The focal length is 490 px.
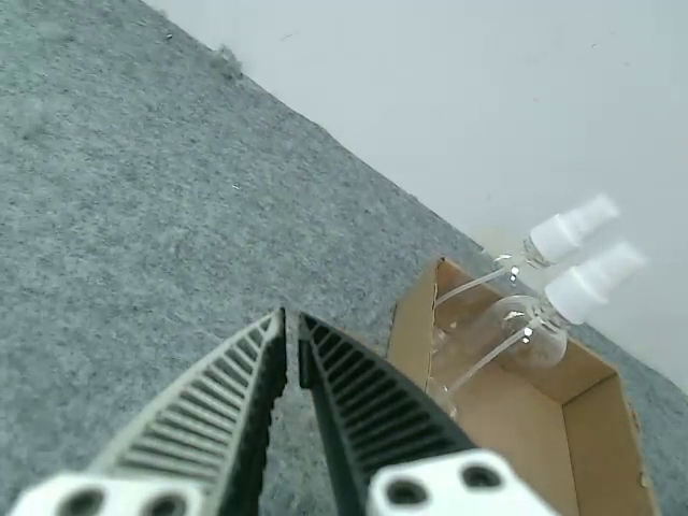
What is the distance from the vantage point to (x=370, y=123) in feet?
1.423

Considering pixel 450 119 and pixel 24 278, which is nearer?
pixel 24 278

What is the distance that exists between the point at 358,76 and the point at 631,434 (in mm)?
329

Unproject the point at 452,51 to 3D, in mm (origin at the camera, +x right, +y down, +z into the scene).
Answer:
(91, -163, 392)

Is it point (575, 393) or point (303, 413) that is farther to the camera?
point (575, 393)

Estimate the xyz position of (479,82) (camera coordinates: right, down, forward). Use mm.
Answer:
(116, -141, 399)

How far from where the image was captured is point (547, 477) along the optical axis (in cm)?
30.7

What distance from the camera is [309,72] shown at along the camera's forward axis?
0.418m

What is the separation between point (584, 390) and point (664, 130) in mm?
216

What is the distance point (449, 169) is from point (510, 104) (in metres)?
0.072

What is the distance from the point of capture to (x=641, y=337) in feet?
1.603

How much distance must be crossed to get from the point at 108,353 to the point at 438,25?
0.335m

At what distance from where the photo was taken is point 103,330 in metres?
0.213

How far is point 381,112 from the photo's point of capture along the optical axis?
427 millimetres

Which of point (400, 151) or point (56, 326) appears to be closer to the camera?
point (56, 326)

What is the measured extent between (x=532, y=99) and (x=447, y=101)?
0.067 m

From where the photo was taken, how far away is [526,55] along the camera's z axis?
1.254ft

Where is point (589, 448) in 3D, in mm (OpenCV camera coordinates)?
(165, 126, 321)

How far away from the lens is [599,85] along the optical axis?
0.383 m

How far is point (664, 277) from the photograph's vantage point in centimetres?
45.8

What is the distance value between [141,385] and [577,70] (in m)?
0.376
